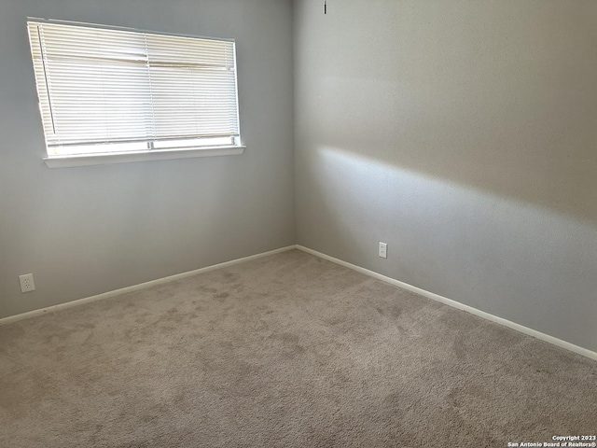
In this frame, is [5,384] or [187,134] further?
[187,134]

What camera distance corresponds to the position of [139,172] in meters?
3.10

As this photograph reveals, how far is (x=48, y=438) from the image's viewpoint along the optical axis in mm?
1762

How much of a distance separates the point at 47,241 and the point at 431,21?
2.91 m

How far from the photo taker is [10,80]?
8.27ft

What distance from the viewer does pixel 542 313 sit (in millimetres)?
2436

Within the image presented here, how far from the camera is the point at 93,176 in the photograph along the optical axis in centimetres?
291

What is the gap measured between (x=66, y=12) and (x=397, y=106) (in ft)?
7.36

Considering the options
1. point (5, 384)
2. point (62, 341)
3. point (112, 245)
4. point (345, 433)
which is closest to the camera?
point (345, 433)

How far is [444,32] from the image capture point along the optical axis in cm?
259

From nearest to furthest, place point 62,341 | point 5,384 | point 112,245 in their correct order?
point 5,384 < point 62,341 < point 112,245

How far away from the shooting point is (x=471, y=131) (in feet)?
8.45

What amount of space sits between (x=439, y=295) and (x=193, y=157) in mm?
2149

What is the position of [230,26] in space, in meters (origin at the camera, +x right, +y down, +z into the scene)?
(-0.54, -1.57, 3.32)

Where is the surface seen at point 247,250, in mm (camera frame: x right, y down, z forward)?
(-467, 244, 3826)

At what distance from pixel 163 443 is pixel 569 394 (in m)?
1.86

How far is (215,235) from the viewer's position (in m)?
3.59

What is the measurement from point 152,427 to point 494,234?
216 centimetres

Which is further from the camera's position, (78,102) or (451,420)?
(78,102)

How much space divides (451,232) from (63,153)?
2.67 m

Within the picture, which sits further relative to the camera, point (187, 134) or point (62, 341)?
point (187, 134)

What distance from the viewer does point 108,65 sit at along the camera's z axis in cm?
285

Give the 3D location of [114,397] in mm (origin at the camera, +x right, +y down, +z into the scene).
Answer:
(-889, 835, 2010)
